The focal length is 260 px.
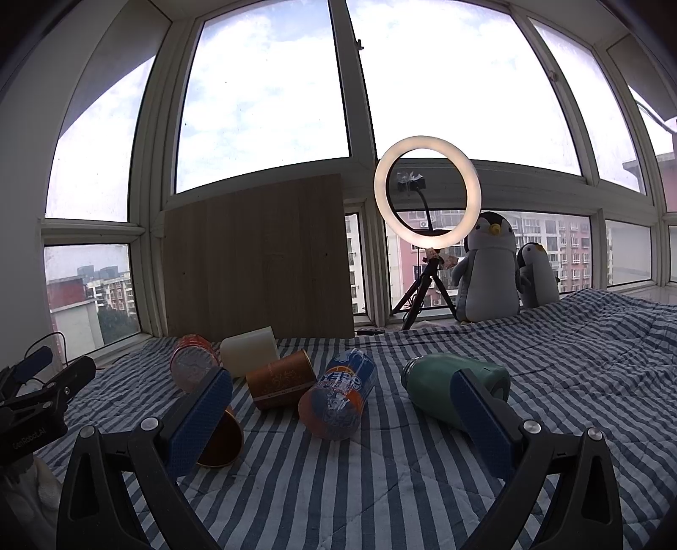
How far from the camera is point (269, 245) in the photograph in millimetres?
613

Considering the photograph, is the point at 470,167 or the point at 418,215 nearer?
the point at 470,167

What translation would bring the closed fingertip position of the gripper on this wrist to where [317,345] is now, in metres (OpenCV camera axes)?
(-0.046, 0.070, 0.410)

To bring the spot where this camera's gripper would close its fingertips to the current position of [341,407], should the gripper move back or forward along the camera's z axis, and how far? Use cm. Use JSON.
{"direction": "forward", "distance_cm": 10.4}

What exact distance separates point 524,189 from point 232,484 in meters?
0.90

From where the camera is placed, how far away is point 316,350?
0.52 meters

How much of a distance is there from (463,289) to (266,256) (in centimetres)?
50.1

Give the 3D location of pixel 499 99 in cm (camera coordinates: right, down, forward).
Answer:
(55.5, -67.4, 58.5)

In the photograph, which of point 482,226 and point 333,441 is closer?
point 333,441

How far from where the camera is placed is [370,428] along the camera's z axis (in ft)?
0.85

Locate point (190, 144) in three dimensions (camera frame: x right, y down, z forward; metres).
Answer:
(-0.497, -0.497, 0.662)

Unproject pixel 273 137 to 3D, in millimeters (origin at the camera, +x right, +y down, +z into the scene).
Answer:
(-191, -456, 644)

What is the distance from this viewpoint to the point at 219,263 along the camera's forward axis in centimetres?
62.7

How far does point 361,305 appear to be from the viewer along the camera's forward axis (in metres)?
0.72

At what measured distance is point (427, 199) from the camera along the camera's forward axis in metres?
0.58

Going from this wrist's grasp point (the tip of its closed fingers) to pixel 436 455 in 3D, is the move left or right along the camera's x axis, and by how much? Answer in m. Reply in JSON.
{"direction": "right", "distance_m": 0.088}

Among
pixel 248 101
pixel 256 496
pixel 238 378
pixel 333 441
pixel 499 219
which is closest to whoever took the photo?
pixel 256 496

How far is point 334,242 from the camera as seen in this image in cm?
60.0

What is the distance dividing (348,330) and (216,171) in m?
0.61

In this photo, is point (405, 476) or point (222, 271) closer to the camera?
point (405, 476)

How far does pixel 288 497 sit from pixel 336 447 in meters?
0.08

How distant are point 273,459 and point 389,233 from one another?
605mm

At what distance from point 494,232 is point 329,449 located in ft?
1.95

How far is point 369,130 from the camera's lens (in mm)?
609

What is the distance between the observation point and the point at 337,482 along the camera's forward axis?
0.18 metres

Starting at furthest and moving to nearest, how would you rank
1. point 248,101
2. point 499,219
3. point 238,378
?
point 248,101
point 499,219
point 238,378

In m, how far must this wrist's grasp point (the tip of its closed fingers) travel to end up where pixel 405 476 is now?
0.14
